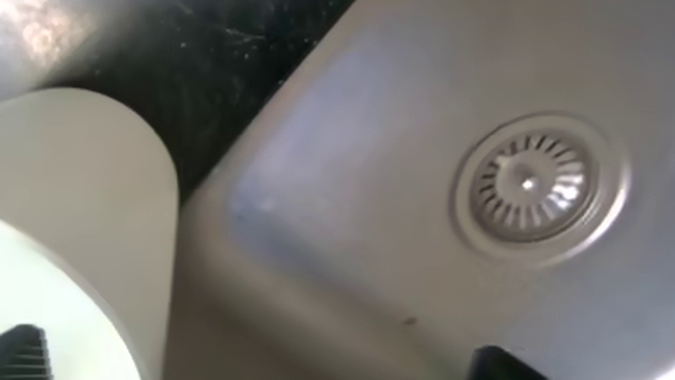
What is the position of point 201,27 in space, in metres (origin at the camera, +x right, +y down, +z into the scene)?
(-0.035, -0.041, 0.136)

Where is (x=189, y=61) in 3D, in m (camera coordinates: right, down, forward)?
(-0.039, -0.034, 0.140)

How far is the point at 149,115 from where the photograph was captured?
0.145 metres

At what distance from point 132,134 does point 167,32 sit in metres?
0.028

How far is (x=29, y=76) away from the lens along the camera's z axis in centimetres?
13.5

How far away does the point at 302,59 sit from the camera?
0.144 metres

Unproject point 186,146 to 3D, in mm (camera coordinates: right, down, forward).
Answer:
(-42, -12, 150)

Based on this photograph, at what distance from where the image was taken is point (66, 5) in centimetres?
12.9

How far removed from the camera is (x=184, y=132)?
148mm

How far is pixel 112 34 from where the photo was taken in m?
0.133

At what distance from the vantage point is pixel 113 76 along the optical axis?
139mm

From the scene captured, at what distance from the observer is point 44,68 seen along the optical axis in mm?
135

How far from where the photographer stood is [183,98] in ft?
0.472
